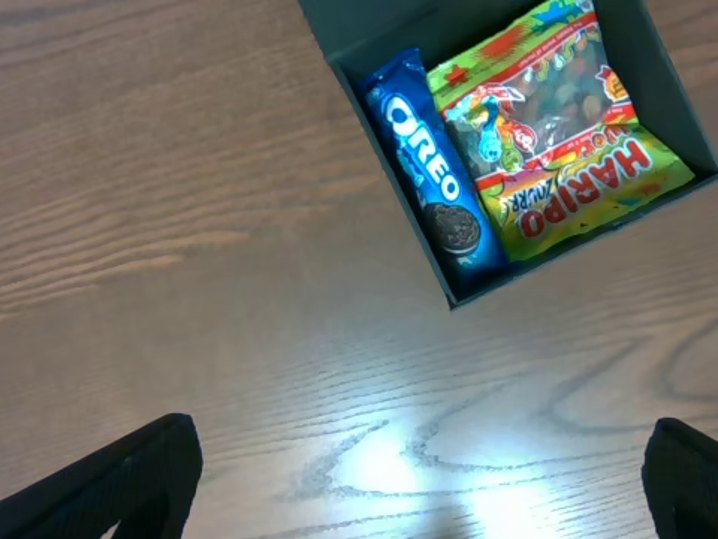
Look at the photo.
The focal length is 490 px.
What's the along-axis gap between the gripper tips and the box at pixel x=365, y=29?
11 in

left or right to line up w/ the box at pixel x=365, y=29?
Left

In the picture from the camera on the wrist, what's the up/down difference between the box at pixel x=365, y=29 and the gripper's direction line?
Up: 3 in

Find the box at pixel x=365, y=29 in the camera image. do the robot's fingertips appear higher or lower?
Lower

